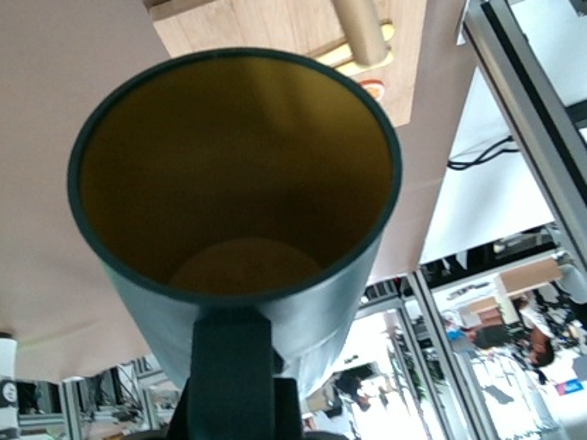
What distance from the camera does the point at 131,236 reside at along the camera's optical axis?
0.17 metres

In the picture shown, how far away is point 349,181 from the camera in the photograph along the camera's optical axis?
0.16 m

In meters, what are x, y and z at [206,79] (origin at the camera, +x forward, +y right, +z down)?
(0.150, -0.024, -0.039)

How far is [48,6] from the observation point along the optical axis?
40.7 cm

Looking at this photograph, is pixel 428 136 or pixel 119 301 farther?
pixel 119 301

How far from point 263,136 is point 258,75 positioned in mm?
21

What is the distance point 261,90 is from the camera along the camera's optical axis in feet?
0.50

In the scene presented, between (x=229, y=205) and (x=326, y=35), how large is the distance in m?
0.37

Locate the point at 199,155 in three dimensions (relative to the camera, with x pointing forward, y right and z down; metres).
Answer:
(0.168, -0.029, -0.020)

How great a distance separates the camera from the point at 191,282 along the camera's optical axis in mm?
199

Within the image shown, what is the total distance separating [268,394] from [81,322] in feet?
3.90

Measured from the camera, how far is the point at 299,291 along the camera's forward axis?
0.369ft

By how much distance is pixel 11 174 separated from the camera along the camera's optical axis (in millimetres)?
593

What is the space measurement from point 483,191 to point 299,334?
1145mm

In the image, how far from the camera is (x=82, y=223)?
0.403ft

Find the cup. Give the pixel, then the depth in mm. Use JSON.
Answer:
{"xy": [237, 202], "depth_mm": 190}

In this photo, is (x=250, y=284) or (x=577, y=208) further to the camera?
(x=577, y=208)

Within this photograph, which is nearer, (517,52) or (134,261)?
(134,261)
